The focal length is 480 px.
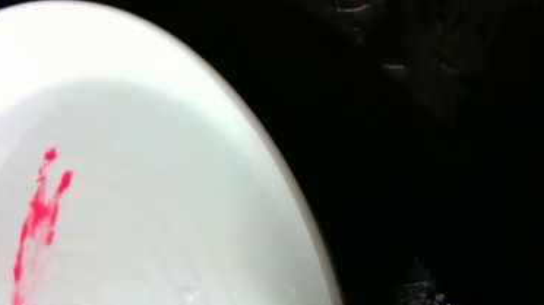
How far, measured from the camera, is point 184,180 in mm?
116

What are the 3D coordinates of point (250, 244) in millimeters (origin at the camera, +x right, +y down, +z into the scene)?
(-5, 21, 111)

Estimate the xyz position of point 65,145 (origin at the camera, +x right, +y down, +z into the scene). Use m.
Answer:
(-0.053, -0.002, 0.132)

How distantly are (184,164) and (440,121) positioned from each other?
61 millimetres

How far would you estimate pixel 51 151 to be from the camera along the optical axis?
134 millimetres

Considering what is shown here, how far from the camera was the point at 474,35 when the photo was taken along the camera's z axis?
0.104m

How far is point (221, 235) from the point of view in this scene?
11.3 cm

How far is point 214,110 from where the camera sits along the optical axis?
112 millimetres

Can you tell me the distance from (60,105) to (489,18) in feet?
0.355

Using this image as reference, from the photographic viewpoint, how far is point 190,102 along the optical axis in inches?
4.49

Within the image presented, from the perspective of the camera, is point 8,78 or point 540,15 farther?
point 8,78

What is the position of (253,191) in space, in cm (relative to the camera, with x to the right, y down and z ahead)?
(-0.4, 0.9, 11.0)

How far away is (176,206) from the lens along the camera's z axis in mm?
117

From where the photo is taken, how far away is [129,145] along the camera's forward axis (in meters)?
0.122

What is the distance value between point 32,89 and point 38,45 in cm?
1.3

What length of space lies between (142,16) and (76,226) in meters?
0.061

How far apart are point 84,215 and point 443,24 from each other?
0.333 feet

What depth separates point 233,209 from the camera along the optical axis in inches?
4.39
